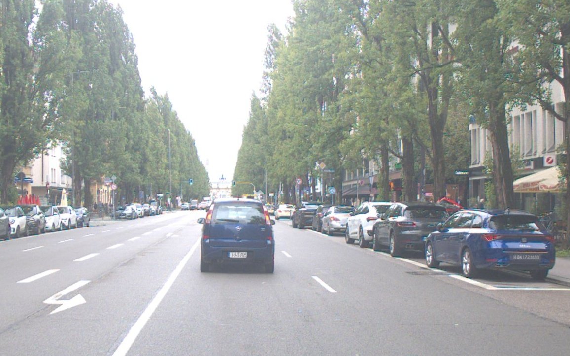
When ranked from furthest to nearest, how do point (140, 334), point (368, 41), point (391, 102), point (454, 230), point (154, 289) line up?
point (368, 41) → point (391, 102) → point (454, 230) → point (154, 289) → point (140, 334)

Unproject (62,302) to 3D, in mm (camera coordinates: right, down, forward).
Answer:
(-3330, 1778, 11681)

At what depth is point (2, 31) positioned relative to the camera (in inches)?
1973

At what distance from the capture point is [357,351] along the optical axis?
8431mm

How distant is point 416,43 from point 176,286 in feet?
69.2

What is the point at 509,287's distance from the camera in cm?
1537

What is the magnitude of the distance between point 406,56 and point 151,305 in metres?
30.4

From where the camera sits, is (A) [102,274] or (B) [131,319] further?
(A) [102,274]

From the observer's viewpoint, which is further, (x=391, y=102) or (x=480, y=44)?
(x=391, y=102)

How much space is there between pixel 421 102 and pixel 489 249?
25599mm

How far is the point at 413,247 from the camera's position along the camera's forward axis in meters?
23.9

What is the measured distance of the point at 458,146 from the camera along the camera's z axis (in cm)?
6021

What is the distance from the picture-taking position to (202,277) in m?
16.3

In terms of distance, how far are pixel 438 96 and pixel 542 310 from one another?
95.5ft

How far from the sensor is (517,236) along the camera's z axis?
54.6 feet

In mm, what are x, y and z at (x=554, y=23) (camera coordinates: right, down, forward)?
(6522, -3547, 19802)

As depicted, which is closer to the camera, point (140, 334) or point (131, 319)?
point (140, 334)

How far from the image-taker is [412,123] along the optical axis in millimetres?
39715

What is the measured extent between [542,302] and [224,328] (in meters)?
5.98

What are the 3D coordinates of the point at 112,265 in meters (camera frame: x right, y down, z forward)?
(-4.24, 2.05, 19.28)

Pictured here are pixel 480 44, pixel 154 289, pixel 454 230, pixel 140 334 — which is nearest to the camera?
pixel 140 334

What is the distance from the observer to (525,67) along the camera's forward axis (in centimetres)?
2417

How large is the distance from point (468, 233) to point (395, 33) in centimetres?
1646
